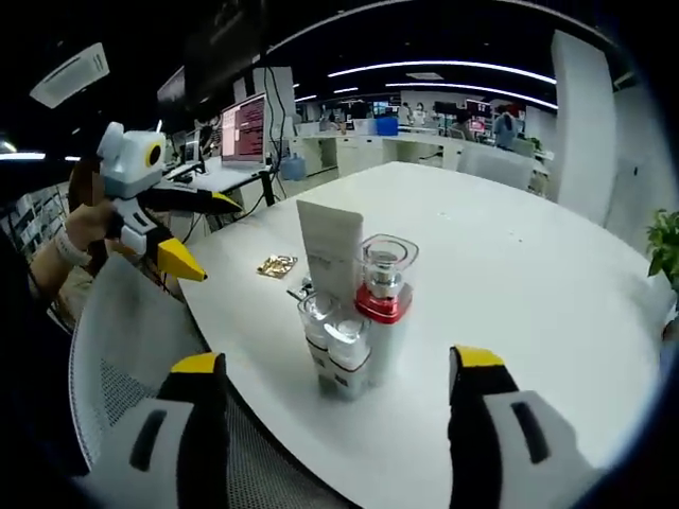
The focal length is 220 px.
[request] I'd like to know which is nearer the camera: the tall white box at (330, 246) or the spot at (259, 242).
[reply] the tall white box at (330, 246)
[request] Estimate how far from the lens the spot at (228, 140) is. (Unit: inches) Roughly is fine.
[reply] 27 inches
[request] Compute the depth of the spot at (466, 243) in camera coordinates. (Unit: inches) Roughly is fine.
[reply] 17 inches
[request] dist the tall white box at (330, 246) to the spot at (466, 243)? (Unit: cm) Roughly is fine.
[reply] 39 centimetres
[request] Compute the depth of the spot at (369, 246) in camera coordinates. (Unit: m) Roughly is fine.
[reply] 0.15 metres
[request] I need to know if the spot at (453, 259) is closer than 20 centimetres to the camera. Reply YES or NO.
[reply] NO
